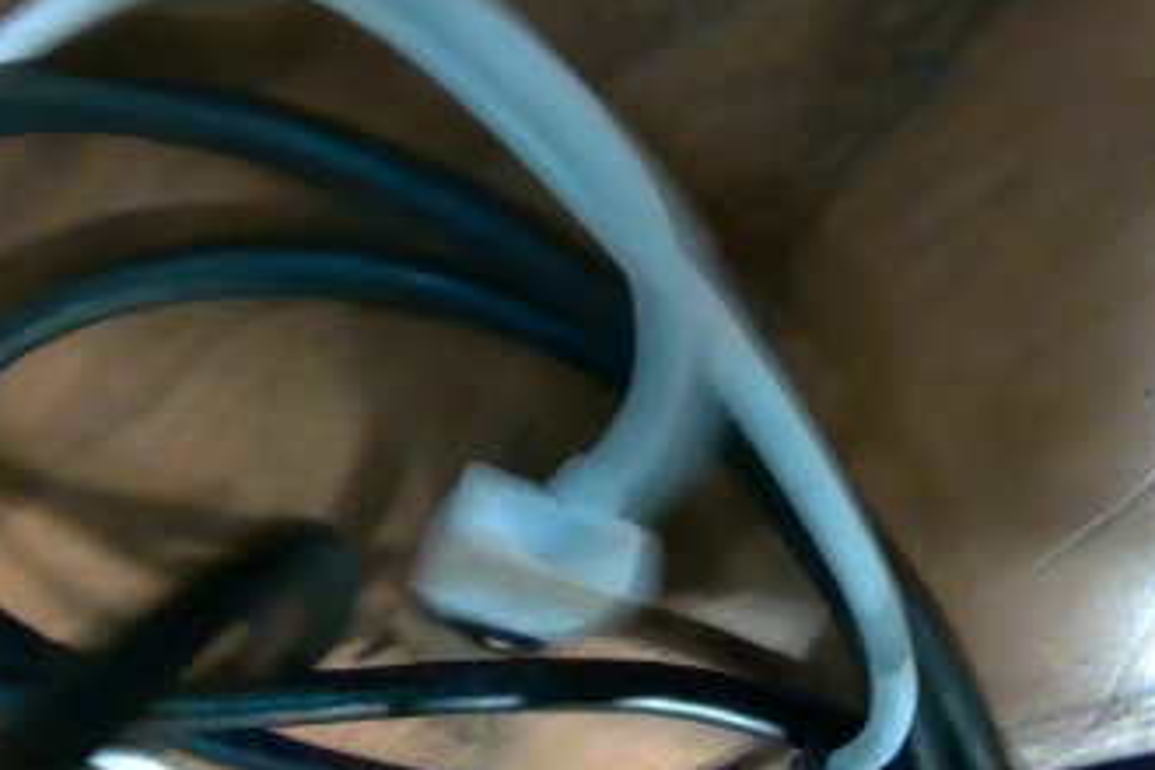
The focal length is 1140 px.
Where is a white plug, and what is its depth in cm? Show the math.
Position in the image: (533, 558)
Opposite edges: (432, 529), (634, 608)
Span in the image = √((634 - 432)² + (608 - 529)²) = 217 px
Actual span ≈ 1.8 cm
Distance from the camera = focal length × actual span / span in the image = 1140 × 1.8 / 217 = 9.5 cm
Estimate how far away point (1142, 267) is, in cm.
7.2
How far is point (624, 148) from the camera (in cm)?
7.6
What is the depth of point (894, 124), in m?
0.072
